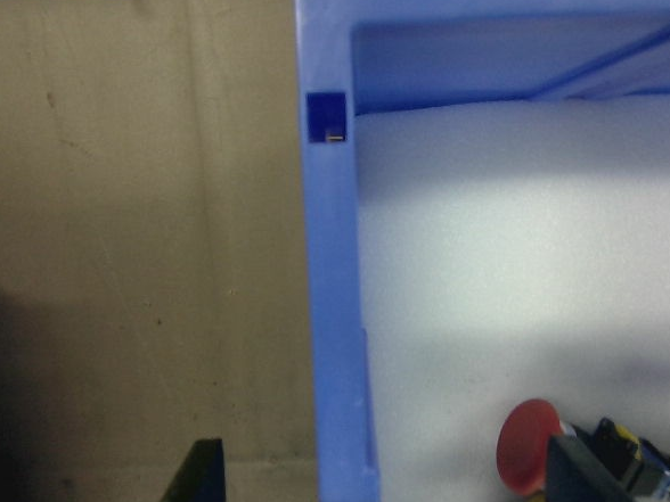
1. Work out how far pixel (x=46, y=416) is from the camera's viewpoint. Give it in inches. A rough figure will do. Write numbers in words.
eleven inches
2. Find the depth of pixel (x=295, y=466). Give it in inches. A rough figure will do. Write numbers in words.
eleven inches
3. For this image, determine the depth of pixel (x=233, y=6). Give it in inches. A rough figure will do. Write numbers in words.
nine inches
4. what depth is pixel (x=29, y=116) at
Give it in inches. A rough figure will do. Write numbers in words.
ten inches
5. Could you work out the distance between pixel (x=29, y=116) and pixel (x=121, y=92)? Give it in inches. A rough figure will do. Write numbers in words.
two inches
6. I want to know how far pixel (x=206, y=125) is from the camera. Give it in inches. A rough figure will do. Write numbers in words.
ten inches
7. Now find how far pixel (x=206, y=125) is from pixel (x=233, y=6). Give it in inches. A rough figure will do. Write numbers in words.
two inches
